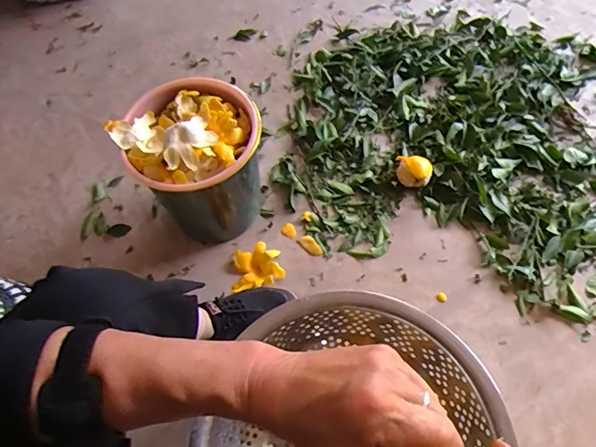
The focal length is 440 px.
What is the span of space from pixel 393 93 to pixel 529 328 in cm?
57.3

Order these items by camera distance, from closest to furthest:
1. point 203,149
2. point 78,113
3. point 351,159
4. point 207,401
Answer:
point 207,401
point 203,149
point 351,159
point 78,113

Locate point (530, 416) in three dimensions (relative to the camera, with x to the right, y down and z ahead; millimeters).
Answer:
(369, 306, 696)

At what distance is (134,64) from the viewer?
1131 millimetres

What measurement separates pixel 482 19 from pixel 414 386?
113.8 cm

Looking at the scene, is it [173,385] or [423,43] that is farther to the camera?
[423,43]

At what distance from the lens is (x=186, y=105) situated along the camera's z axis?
74.0cm

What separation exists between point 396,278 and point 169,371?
1.979 ft

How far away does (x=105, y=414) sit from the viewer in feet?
0.874

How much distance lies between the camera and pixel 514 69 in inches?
40.54

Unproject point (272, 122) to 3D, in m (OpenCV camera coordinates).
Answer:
(-0.058, -0.227, 0.990)

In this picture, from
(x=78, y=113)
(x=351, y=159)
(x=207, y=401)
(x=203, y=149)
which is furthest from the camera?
(x=78, y=113)

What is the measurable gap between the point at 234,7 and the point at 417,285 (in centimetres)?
86.5

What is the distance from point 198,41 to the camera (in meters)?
1.111

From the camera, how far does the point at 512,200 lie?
0.867 meters

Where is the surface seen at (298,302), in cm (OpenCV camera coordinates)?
(0.1, 12.2, 67.7)

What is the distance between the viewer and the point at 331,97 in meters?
1.013

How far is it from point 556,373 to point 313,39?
0.906m

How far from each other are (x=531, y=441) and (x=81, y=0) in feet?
4.619

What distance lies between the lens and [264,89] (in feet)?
3.398

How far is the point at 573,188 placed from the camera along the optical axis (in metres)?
0.879

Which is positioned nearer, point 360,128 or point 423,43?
point 360,128
